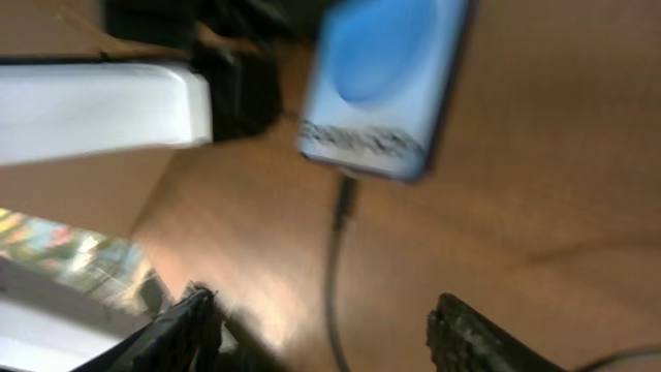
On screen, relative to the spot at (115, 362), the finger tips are higher.
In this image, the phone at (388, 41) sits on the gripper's right.
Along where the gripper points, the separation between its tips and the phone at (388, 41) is 8 cm.
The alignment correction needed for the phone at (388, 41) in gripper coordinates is 2 cm right and 7 cm up.
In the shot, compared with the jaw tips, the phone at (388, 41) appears higher.
